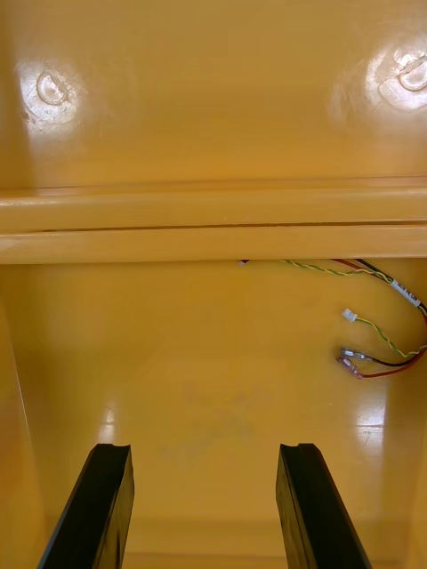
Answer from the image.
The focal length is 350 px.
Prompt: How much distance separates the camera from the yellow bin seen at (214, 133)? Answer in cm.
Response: around 20.7 cm

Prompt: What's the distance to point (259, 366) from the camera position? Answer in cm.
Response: around 24.8 cm

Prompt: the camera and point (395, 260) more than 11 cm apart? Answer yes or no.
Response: yes

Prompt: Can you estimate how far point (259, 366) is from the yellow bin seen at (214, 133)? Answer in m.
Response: around 0.156 m

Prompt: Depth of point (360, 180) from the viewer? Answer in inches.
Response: around 8.3 in

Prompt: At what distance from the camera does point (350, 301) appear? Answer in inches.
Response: around 9.2 in

